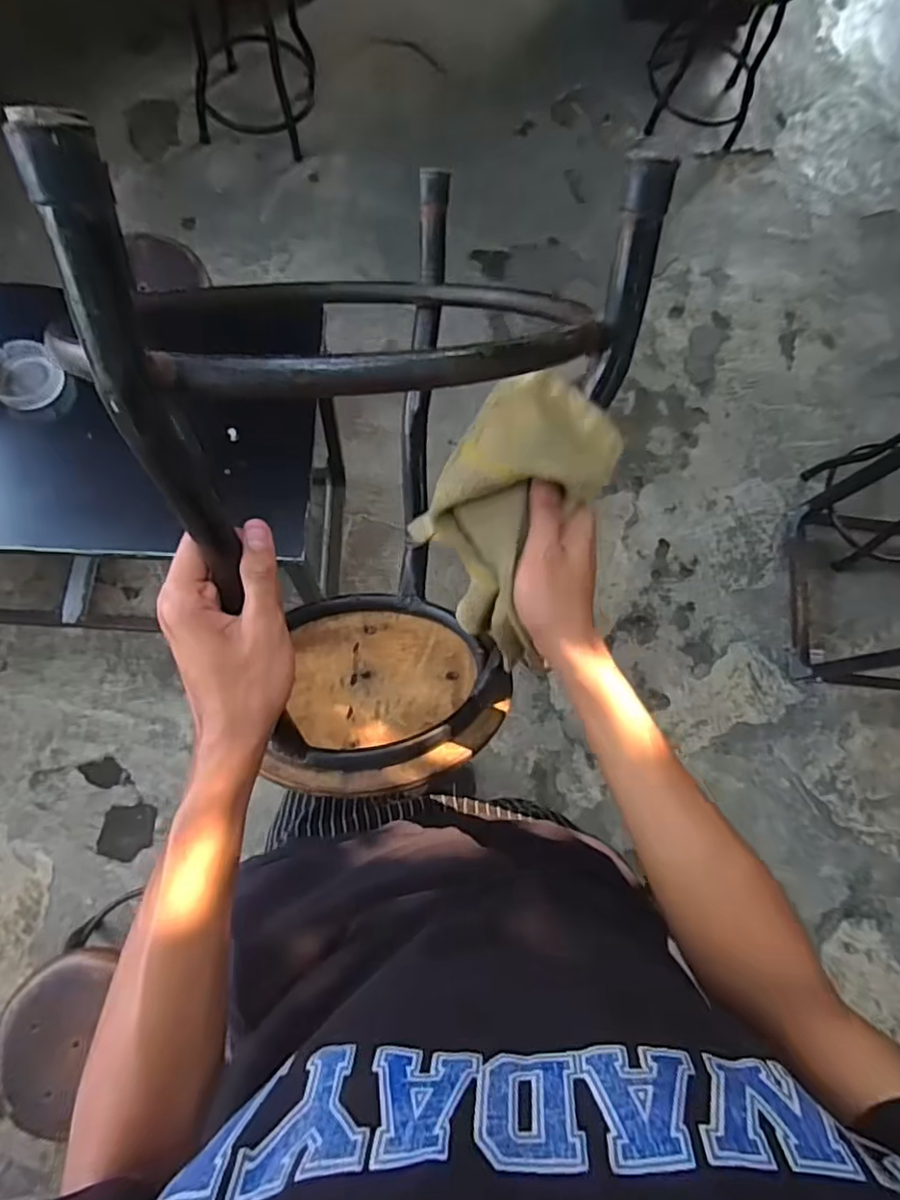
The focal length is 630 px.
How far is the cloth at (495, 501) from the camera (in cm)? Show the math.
Edge pixels: (563, 376), (458, 623)
True size ≈ 18.0 cm
Size in the image = √((563 - 458)² + (623 - 376)²) = 268 px
Distance = focal length · true size / size in the image = 630 · 18.0 / 268 = 42.3 cm
